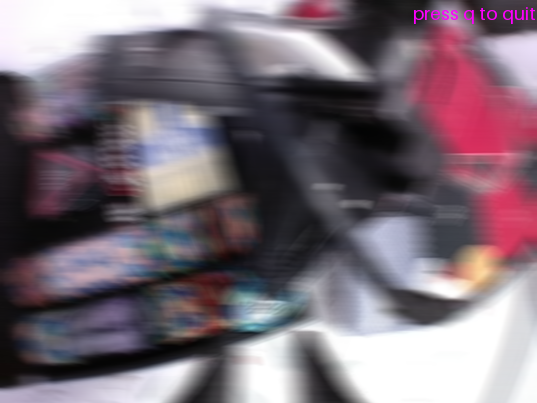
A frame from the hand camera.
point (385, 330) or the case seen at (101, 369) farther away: point (385, 330)
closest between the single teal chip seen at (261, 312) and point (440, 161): point (440, 161)
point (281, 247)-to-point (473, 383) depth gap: 6.4 centimeters
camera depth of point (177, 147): 20.6 centimeters
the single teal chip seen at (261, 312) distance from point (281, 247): 4.7 centimeters
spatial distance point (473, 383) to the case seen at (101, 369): 31.6 centimeters
